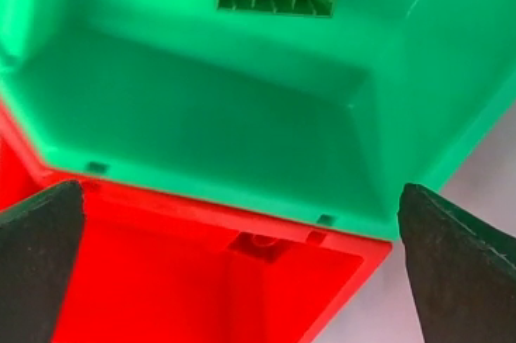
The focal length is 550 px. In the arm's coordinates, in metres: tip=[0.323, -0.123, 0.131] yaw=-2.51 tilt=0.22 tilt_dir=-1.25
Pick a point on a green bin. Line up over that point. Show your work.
Green bin: pixel (149, 100)
Spot straight below the gripper: (231, 5)
Gap right in the picture ≈ -0.034 m
Gap up in the picture ≈ -0.021 m
Picture right, in the arm's axes = (cos(yaw), sin(yaw)) = (cos(-2.51), sin(-2.51)) = (-0.807, -0.590)
Picture up, in the arm's axes = (-sin(yaw), cos(yaw)) = (0.590, -0.807)
Move = gap right × picture right + gap up × picture up = -0.034 × (-0.807, -0.590) + (-0.021) × (0.590, -0.807) = (0.015, 0.037) m
Target = tip + move = (0.323, -0.123) + (0.015, 0.037) = (0.338, -0.086) m
Length of the move = √(0.015² + 0.037²) = 0.040 m
Already lined up (within 0.02 m)? 0.040 ≥ 0.02, so no
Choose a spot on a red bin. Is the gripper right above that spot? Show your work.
Red bin: pixel (177, 297)
Spot straight below the gripper: (231, 5)
Gap right in the picture ≈ -0.036 m
Gap up in the picture ≈ -0.149 m
Picture right, in the arm's axes = (cos(yaw), sin(yaw)) = (cos(-2.51), sin(-2.51)) = (-0.807, -0.590)
Picture up, in the arm's axes = (-sin(yaw), cos(yaw)) = (0.590, -0.807)
Move = gap right × picture right + gap up × picture up = -0.036 × (-0.807, -0.590) + (-0.149) × (0.590, -0.807) = (-0.059, 0.141) m
Target = tip + move = (0.323, -0.123) + (-0.059, 0.141) = (0.264, 0.018) m
Length of the move = √((-0.059)² + 0.141²) = 0.153 m
Lined up (within 0.02 m)? 0.153 ≥ 0.02, so no
